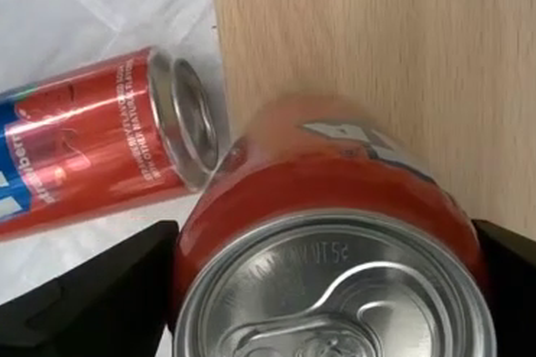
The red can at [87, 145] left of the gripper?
yep
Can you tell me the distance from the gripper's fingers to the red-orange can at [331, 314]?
Around 3.1 cm, I'd say.
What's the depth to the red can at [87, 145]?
The camera is 17.8 cm from the red can at [87, 145].
